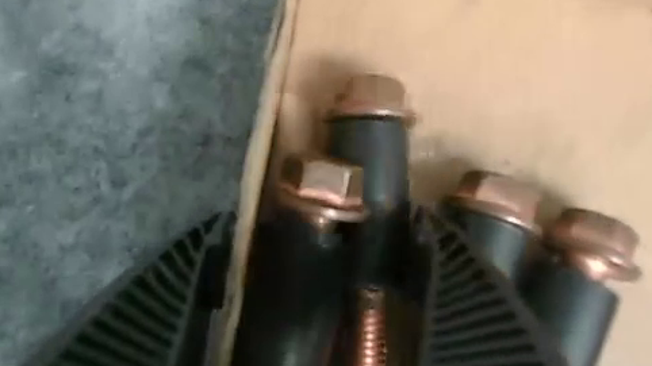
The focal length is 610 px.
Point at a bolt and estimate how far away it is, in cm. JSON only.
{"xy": [594, 242], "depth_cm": 12.3}
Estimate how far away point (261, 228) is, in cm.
11.7
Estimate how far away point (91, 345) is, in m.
0.09
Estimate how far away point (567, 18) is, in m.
0.15
